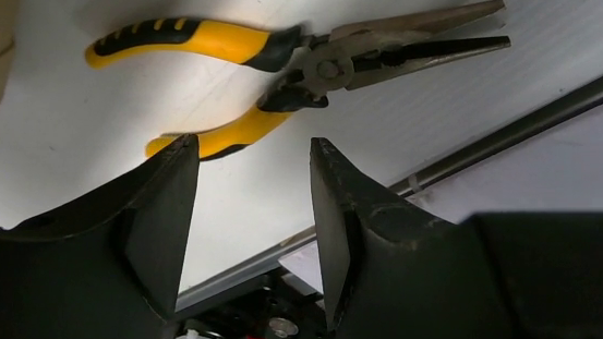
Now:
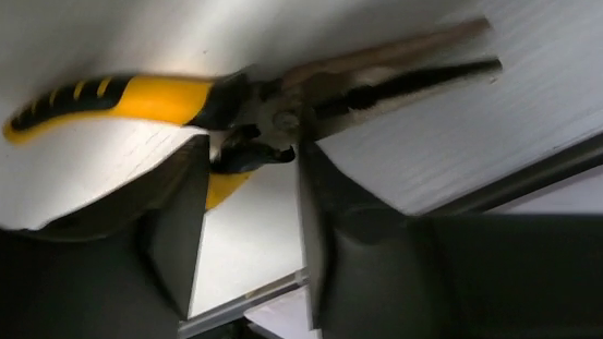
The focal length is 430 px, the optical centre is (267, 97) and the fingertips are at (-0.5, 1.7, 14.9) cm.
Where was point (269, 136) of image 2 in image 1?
[311, 82]
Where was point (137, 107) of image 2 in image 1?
[206, 45]
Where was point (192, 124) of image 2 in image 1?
[249, 65]
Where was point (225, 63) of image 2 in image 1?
[281, 15]
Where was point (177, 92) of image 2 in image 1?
[239, 36]
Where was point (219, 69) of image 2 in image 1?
[276, 20]
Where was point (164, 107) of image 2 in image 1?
[227, 47]
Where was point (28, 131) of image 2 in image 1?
[110, 57]
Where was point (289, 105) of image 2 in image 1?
[332, 56]
